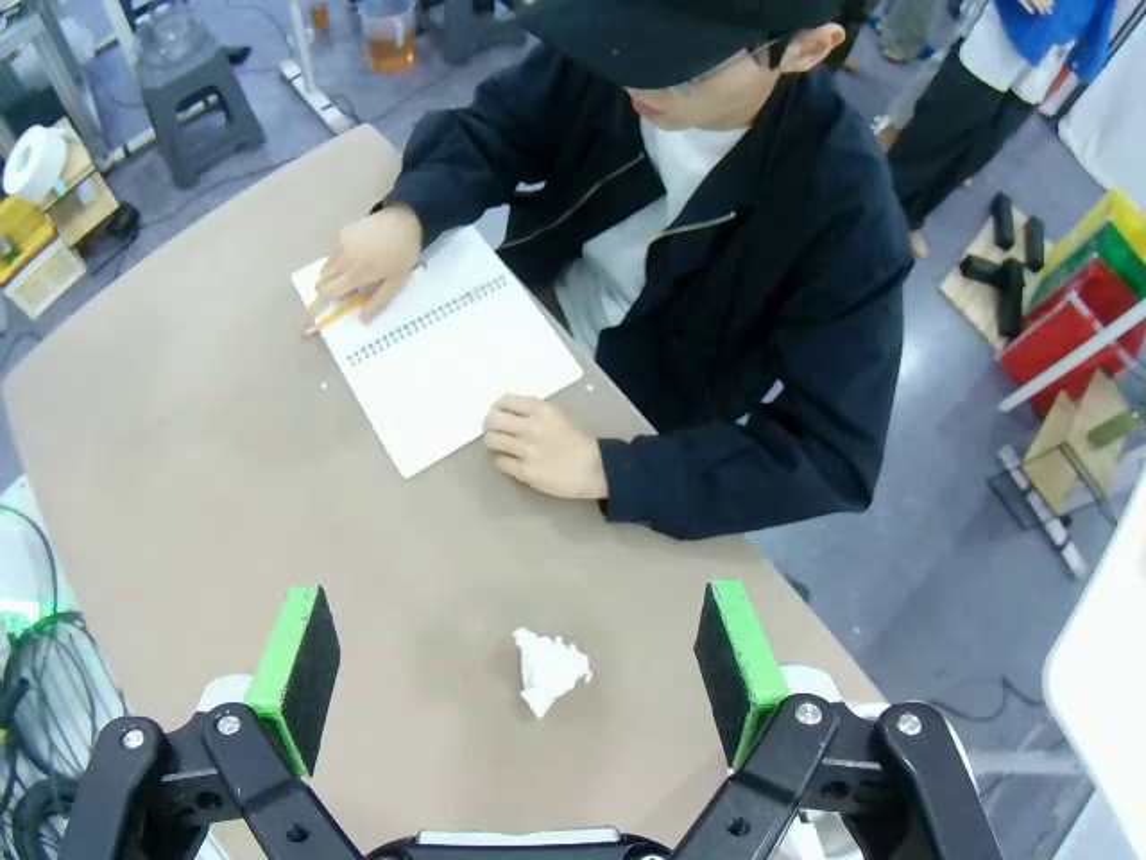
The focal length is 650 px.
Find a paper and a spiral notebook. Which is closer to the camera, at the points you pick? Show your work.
Paper: pixel (555, 663), depth: about 56.7 cm
Spiral notebook: pixel (462, 339), depth: about 66.4 cm
Comparison: 56.7 < 66.4
Closer: paper
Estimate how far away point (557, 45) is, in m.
0.355
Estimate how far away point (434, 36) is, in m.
2.060
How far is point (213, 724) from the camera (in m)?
0.085
